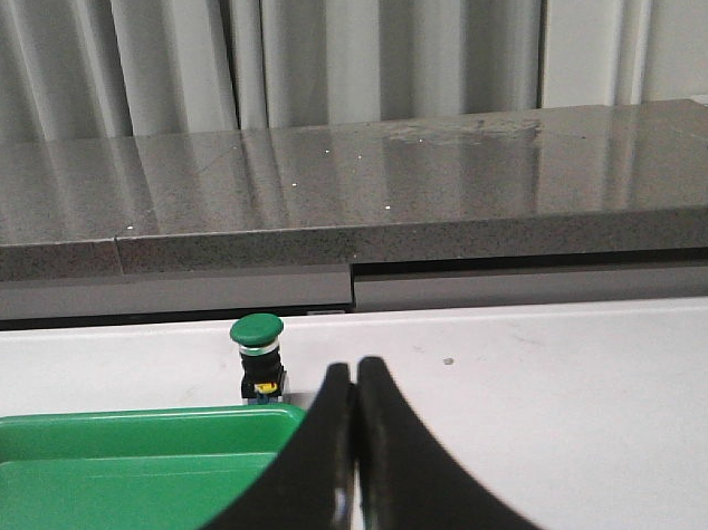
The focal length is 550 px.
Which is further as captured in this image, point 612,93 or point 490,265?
point 612,93

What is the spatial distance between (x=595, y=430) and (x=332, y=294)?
273 mm

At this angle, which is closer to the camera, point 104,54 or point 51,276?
point 51,276

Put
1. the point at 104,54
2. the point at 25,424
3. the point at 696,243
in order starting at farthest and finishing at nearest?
the point at 104,54
the point at 696,243
the point at 25,424

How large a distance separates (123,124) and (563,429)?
106.7cm

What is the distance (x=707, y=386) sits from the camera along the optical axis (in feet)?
1.396

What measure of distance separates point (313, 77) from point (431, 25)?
0.254 m

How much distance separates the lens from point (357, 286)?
56.3cm

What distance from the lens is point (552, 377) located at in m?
0.448

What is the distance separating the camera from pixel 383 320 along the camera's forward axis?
55.0 cm

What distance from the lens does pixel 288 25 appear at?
1050mm

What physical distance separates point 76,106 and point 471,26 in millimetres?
821

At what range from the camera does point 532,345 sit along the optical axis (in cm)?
49.2

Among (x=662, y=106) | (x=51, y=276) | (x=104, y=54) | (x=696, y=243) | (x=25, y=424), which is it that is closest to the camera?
(x=25, y=424)

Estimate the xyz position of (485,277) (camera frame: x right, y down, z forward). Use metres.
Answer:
(0.131, 0.012, 0.550)

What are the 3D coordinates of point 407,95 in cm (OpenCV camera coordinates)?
(11.1, -35.4, 114.2)

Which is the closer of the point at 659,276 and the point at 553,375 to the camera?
the point at 553,375

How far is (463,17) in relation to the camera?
3.397 ft

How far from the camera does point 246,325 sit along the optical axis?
16.08 inches

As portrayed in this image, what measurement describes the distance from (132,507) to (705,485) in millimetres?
356

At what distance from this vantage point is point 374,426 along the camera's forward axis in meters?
0.086

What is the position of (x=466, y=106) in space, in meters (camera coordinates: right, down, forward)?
(0.227, -0.321, 1.111)

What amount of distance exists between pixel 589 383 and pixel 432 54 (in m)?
0.832
